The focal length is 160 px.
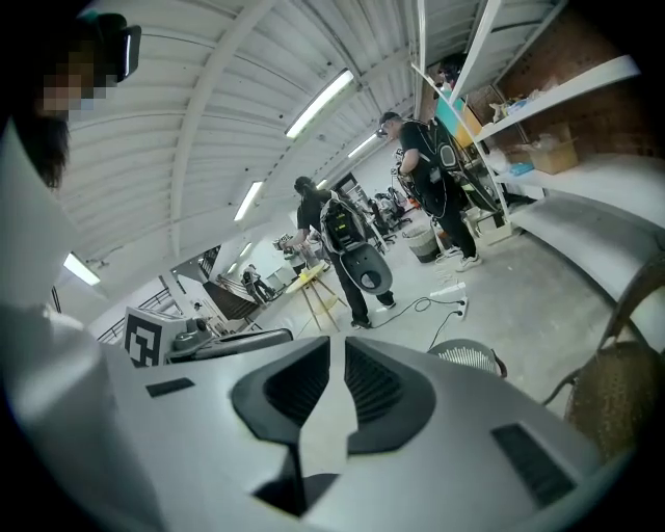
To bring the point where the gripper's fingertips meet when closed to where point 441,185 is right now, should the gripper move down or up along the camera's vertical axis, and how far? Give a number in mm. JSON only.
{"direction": "up", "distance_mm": 676}

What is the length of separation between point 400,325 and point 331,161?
484.2 centimetres

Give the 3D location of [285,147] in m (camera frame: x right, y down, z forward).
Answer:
(-1.019, -2.267, 2.569)

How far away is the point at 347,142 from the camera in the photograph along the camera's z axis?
3.875 metres

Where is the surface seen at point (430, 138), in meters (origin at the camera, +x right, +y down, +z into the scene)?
(0.703, -0.943, 0.899)

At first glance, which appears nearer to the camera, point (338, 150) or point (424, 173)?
point (424, 173)

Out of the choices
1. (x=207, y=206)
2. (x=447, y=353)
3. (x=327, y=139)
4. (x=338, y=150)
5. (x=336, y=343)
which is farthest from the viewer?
(x=338, y=150)

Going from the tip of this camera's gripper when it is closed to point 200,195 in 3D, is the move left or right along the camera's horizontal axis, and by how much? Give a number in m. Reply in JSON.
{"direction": "left", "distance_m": 2.410}

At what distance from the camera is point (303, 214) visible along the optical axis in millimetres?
1306

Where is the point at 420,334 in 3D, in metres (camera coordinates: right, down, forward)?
(0.629, 0.539, 1.059)

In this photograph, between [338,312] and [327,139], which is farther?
[327,139]

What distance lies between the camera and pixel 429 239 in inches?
67.57

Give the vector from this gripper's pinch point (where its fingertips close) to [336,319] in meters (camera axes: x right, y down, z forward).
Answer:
(-0.012, 0.707, 1.947)

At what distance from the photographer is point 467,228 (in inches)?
45.52

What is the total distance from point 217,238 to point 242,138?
2916 millimetres

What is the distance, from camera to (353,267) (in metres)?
1.282

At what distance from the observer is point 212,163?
176.2 cm

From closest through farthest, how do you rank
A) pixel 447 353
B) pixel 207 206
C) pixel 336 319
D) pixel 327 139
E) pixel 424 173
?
pixel 447 353 < pixel 424 173 < pixel 336 319 < pixel 207 206 < pixel 327 139

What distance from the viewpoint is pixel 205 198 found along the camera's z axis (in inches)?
89.91

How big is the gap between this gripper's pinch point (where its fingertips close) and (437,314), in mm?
1328

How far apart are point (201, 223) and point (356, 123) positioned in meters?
4.339

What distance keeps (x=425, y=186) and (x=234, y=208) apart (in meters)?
3.877

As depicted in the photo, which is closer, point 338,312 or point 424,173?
point 424,173

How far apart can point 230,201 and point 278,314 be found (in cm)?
291.0

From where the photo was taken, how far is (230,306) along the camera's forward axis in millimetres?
5307

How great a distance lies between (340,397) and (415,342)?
0.685 meters

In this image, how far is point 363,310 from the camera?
154.2cm
